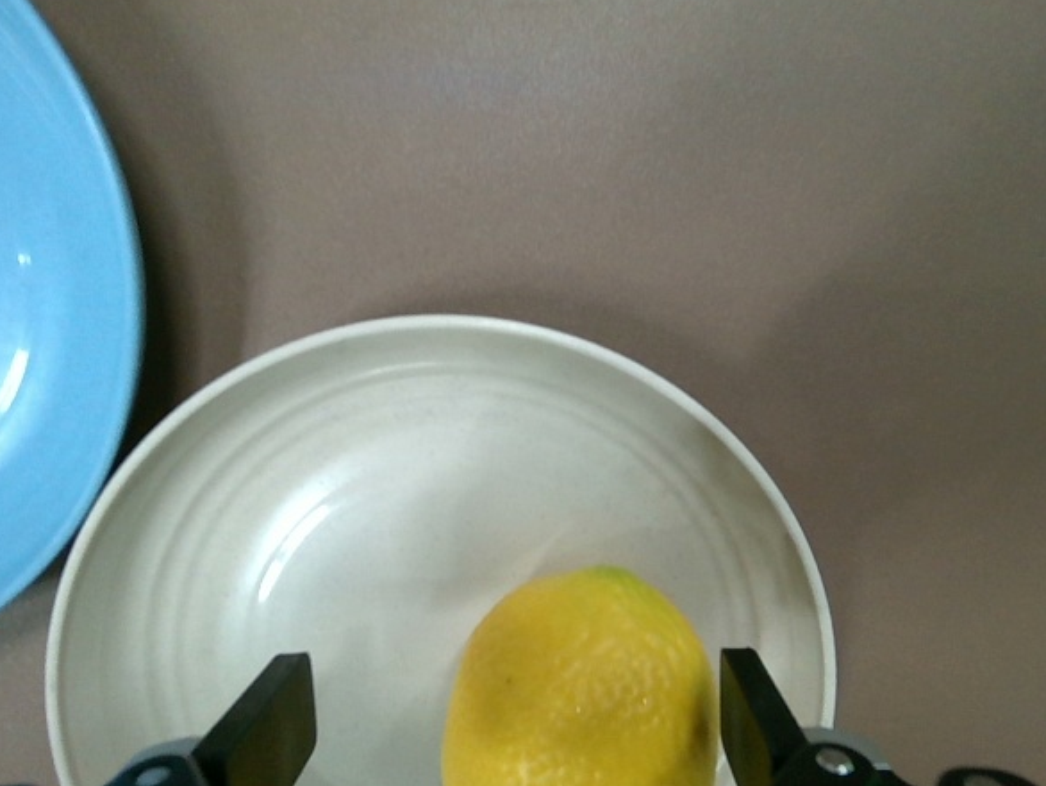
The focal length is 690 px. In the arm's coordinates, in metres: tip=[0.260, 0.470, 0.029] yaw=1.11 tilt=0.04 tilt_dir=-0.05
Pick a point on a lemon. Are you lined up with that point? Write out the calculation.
Lemon: at (582, 726)
Going straight down, the gripper lands at: (519, 659)
Error right in the image ≈ 0.014 m
Error up in the image ≈ -0.001 m
Image right, in the arm's axes = (cos(yaw), sin(yaw)) = (cos(1.11), sin(1.11)) = (0.445, 0.896)
Image up, in the arm's axes = (-sin(yaw), cos(yaw)) = (-0.896, 0.445)
Move = error right × image right + error up × image up = 0.014 × (0.445, 0.896) + (-0.001) × (-0.896, 0.445) = (0.007, 0.012) m
New position = tip + move = (0.260, 0.470) + (0.007, 0.012) = (0.267, 0.482) m
Length of the move = √(0.007² + 0.012²) = 0.014 m
Lined up (within 0.02 m)? 0.014 < 0.02, so yes
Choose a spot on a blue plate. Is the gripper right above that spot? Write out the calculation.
Blue plate: at (66, 290)
Going straight down, the gripper lands at: (519, 659)
Error right in the image ≈ -0.104 m
Error up in the image ≈ 0.089 m
Image right, in the arm's axes = (cos(yaw), sin(yaw)) = (cos(1.11), sin(1.11)) = (0.445, 0.896)
Image up, in the arm's axes = (-sin(yaw), cos(yaw)) = (-0.896, 0.445)
Move = error right × image right + error up × image up = -0.104 × (0.445, 0.896) + 0.089 × (-0.896, 0.445) = (-0.126, -0.054) m
New position = tip + move = (0.260, 0.470) + (-0.126, -0.054) = (0.134, 0.416) m
Length of the move = √((-0.126)² + (-0.054)²) = 0.137 m
Lined up (within 0.02 m)? 0.137 ≥ 0.02, so no
